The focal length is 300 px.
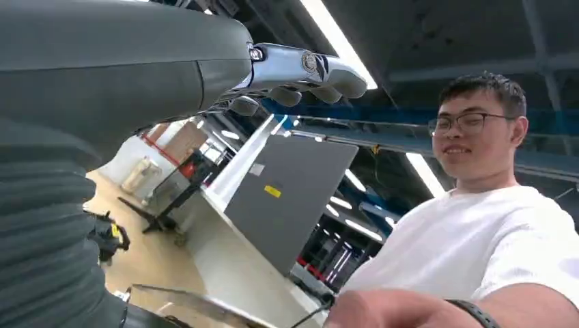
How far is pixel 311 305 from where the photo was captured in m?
0.460
